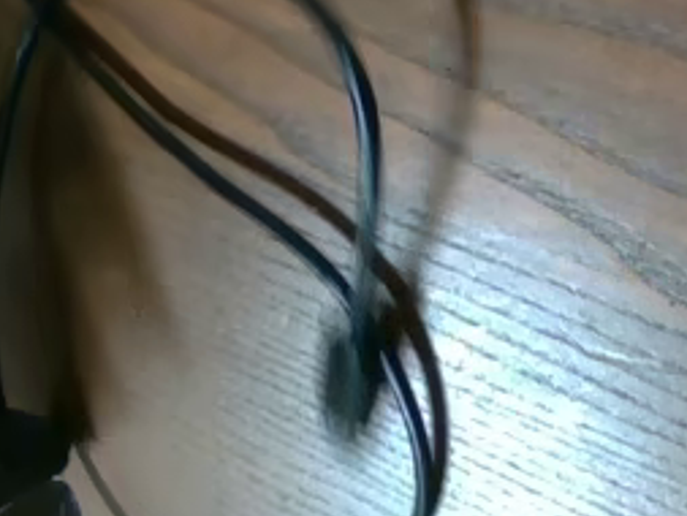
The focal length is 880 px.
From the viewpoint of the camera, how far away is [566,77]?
0.182 meters

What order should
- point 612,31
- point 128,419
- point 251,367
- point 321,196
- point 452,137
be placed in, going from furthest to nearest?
point 128,419, point 251,367, point 321,196, point 452,137, point 612,31

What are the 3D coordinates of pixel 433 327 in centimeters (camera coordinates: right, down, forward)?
(2.2, 1.7, 21.3)

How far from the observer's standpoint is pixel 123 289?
0.259 metres

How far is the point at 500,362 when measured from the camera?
0.206 m

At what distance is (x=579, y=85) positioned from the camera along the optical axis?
0.181 metres

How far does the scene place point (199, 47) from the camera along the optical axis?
22.4 cm

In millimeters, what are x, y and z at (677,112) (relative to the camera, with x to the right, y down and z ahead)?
(67, -29, 173)

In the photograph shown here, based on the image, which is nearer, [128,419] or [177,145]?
[177,145]

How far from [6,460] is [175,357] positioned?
6.1 cm

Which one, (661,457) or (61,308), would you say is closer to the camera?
(661,457)

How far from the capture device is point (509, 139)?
191mm

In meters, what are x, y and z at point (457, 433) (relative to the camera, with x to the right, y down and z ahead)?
(0.028, 0.043, 0.217)

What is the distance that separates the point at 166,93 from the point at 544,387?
0.399 feet

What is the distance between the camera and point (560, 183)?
0.617 ft

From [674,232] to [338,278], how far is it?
83mm

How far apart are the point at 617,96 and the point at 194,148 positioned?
0.110 metres

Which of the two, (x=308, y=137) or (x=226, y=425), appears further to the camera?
(x=226, y=425)

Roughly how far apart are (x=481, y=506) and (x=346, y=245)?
73mm

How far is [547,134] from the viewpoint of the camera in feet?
0.613

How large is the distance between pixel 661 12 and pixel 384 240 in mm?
81

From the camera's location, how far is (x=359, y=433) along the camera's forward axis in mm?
232

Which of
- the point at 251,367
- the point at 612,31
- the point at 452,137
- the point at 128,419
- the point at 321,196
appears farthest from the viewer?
the point at 128,419
